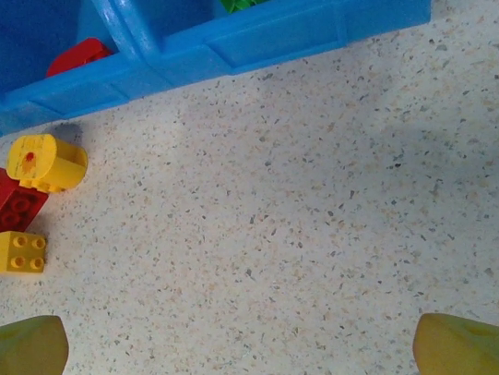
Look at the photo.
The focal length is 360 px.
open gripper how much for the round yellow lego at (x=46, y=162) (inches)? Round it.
I'd say 2 in.
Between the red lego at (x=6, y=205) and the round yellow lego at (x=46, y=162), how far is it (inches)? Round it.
approx 2 in
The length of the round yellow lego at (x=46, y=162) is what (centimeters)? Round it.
It's about 7 cm long.
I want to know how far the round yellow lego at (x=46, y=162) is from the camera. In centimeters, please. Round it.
I'd estimate 28 cm.
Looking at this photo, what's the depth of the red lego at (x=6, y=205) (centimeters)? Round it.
30 cm or so.
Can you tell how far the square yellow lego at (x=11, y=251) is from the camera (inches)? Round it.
Roughly 11 in from the viewpoint.
